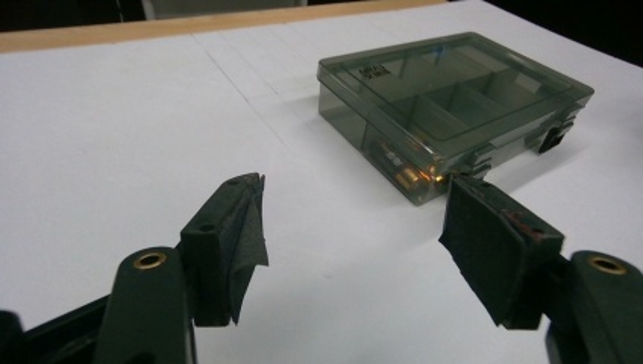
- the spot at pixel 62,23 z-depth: 47.3in
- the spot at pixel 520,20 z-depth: 22.3in
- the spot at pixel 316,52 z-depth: 14.9in
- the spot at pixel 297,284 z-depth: 6.8in
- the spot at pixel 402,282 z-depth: 7.1in
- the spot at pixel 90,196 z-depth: 7.8in
